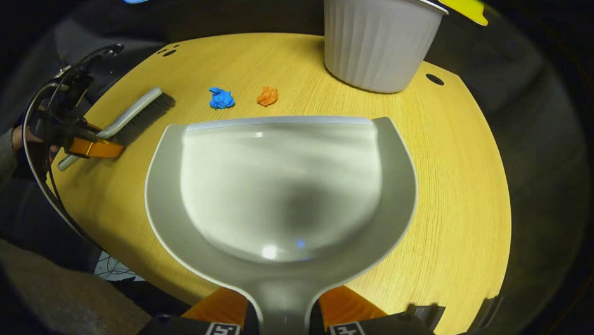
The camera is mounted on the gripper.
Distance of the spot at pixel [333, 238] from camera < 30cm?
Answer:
yes
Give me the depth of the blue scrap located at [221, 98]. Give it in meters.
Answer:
0.30m
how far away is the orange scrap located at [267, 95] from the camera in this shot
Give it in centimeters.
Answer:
31cm
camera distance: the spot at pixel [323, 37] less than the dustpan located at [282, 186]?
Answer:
no
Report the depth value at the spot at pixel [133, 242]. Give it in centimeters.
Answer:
19cm
